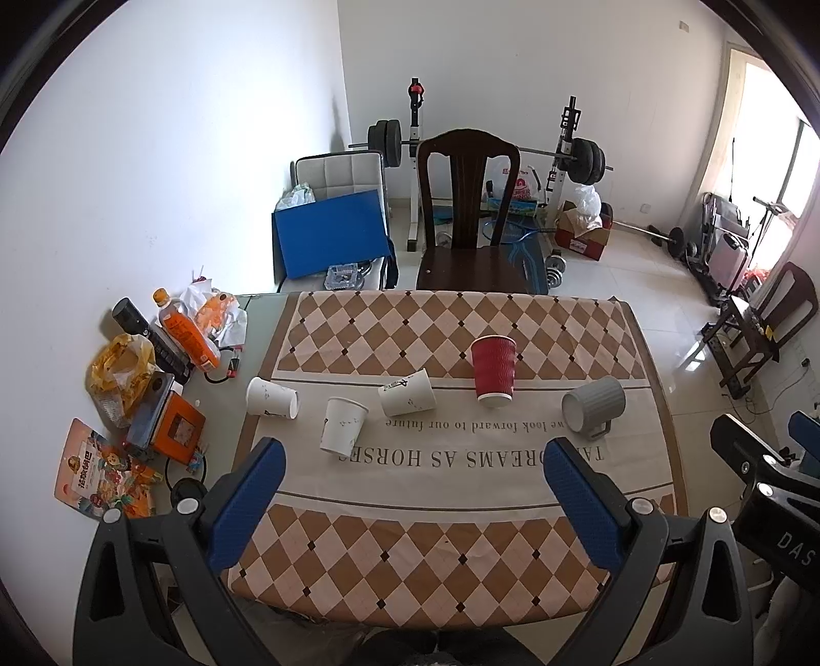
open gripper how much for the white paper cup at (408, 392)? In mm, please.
63 millimeters.
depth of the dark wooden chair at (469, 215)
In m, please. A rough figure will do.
1.28 meters.
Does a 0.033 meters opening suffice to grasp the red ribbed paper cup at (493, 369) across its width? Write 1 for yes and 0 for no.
0
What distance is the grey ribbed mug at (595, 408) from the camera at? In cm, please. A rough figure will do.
48 centimeters.
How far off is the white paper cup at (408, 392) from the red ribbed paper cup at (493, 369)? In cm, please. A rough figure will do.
16 centimeters.
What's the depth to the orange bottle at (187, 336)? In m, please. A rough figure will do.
0.54 meters.
